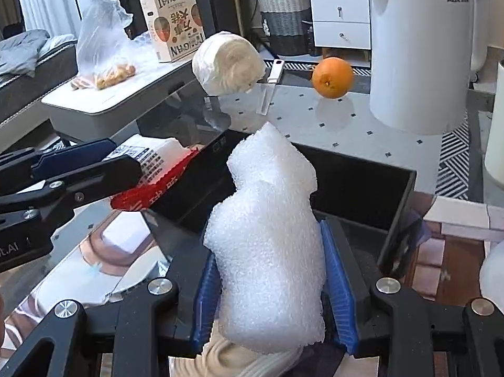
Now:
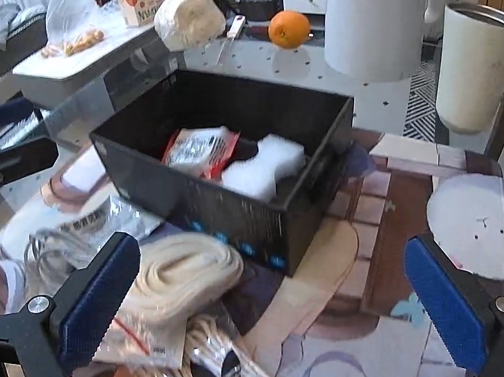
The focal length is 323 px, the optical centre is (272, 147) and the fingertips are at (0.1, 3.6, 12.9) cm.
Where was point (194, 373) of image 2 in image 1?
out of view
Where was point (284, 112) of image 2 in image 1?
[347, 185]
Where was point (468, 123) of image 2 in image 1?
out of view
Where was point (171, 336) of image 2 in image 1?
out of view
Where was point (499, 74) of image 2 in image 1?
out of view
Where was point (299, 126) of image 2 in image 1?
[363, 200]
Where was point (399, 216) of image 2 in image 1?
[454, 285]
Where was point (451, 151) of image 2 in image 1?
[500, 212]
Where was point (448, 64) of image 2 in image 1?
[499, 123]
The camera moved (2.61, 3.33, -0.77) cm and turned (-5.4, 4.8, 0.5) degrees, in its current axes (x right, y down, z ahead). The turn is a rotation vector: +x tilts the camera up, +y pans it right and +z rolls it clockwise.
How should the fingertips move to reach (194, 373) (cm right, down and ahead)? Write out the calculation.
In image 1: out of view, so can't triangulate
Depth ≈ 13.6 cm
Right of the camera ≈ -4.2 cm
Down from the camera ≈ 11.9 cm
Offset = (right, down, depth) - fingertips = (-4.2, 11.9, 13.6) - (0.1, 3.6, 12.9) = (-4.3, 8.3, 0.7) cm
Would the fingertips close on that exact spot? no
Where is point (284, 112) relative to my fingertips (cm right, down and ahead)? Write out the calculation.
In image 1: (347, 185)
Lens distortion: small
With the camera's turn undone = (347, 185) rotated by (5.4, -4.8, -0.5) degrees = (319, 153)
Disparity in y = 153 - 112 = 41 px
Pixels from centre = 153 - 147 = 6 px
Depth = (focal length × move down - pixels from centre × move ahead) / disparity = (323 × 3.33 - 6 × (-0.77)) / 41 = (1075.59 - (-4.62)) / 41 = 1080.21 / 41 = 26.3 cm
Right of the camera = (x - centre x) × depth / focal length = (284 - 272) × 26.3 / 323 = 1.0 cm
Down from the camera = (y - centre y) × depth / focal length = (112 - 147) × 26.3 / 323 = -2.8 cm
Offset = (right, down, depth) - fingertips = (1.0, -2.8, 26.3) - (0.1, 3.6, 12.9) = (0.9, -6.4, 13.4) cm
Would the fingertips close on that exact spot? no
